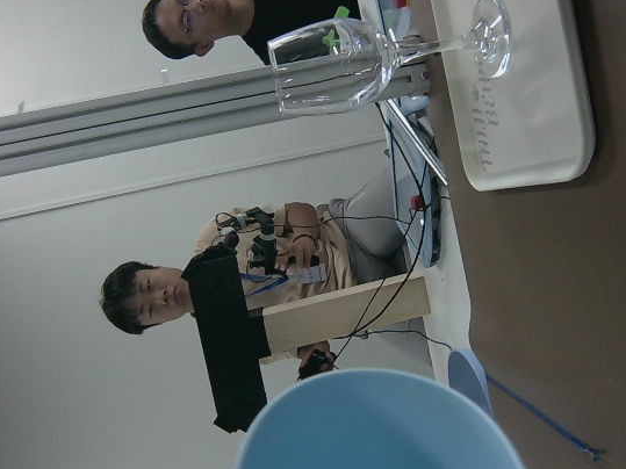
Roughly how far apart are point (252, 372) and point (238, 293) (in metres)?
0.186

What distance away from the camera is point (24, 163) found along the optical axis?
599 millimetres

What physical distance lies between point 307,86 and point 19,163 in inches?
13.97

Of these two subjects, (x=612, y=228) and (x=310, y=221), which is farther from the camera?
(x=310, y=221)

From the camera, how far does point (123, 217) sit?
246.0 centimetres

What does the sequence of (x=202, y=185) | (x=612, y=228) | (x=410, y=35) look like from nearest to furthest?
(x=612, y=228)
(x=410, y=35)
(x=202, y=185)

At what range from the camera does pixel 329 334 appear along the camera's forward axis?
1.269 meters

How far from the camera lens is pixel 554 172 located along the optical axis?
1.322 feet

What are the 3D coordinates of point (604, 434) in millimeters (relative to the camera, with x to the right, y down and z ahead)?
(237, 163, 431)

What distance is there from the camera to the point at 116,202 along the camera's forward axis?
8.063 feet

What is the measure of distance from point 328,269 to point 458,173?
3.454ft

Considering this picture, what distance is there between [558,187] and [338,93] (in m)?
0.192

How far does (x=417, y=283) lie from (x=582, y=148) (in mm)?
935

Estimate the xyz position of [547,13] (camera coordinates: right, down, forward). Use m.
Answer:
(0.167, -0.158, 0.379)

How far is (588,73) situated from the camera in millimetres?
353

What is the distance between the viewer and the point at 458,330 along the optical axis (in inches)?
43.31

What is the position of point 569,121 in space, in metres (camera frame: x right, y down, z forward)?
(0.184, -0.081, 0.381)

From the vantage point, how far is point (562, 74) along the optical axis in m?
0.377

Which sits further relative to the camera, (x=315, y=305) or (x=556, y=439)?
(x=315, y=305)

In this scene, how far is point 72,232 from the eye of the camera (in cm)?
244.2

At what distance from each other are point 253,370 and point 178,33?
3.253ft

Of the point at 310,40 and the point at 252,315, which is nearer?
the point at 310,40

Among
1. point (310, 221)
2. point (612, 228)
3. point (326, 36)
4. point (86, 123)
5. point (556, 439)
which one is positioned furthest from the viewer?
point (310, 221)
